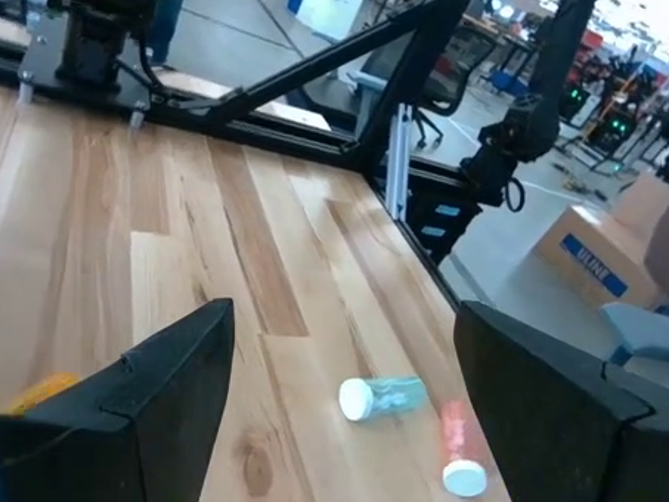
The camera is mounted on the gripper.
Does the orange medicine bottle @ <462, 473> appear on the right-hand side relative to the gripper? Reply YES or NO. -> YES
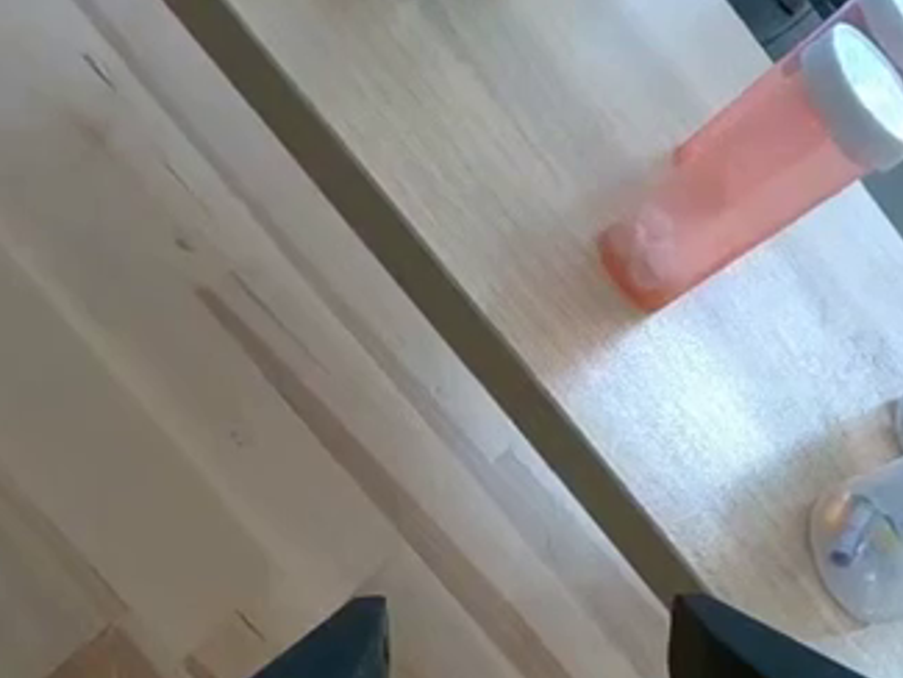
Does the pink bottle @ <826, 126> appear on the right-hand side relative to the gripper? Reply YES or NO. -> YES
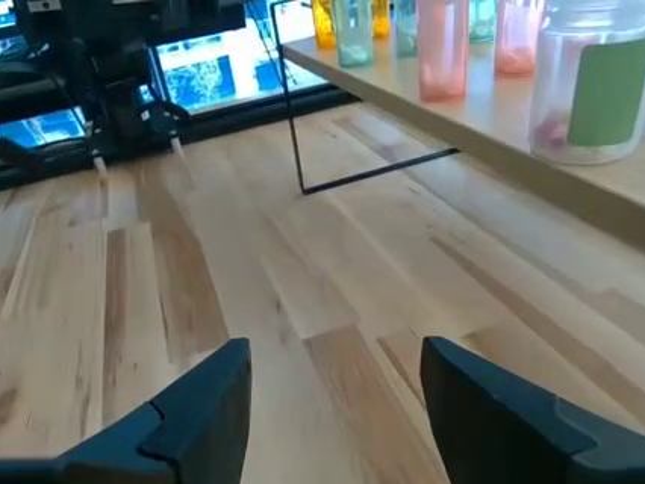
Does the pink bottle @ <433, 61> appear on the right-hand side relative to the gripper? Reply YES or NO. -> YES
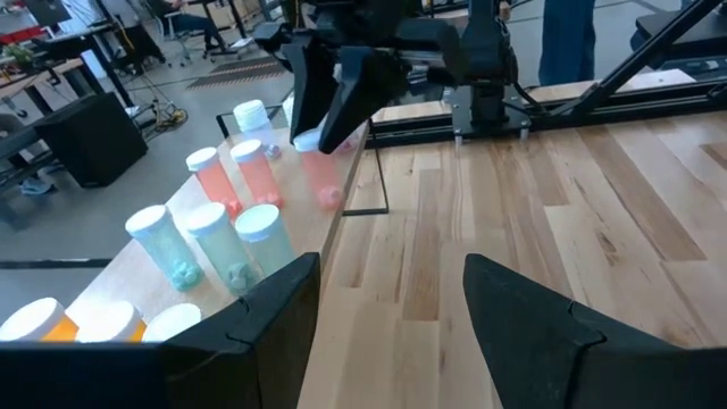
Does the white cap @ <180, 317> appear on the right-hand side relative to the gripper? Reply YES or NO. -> NO
